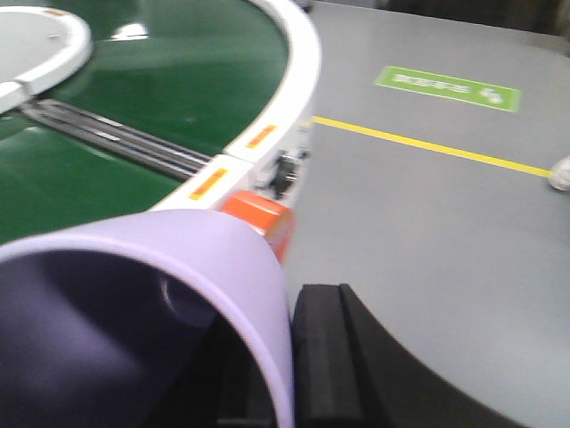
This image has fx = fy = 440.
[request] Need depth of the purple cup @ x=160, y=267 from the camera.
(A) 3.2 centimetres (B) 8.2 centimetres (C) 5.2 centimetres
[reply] B
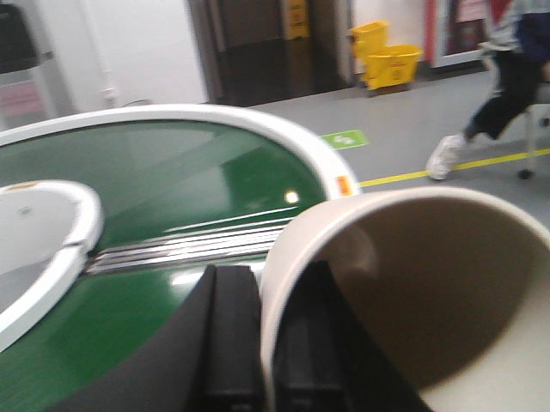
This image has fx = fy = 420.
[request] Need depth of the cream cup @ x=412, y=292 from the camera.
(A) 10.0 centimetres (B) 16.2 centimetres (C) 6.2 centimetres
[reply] B
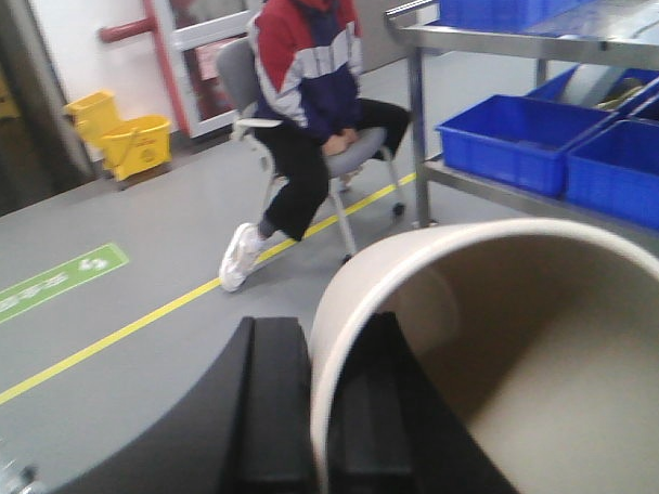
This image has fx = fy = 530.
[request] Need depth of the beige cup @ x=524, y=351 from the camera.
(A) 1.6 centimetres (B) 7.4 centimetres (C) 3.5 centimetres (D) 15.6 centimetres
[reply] D
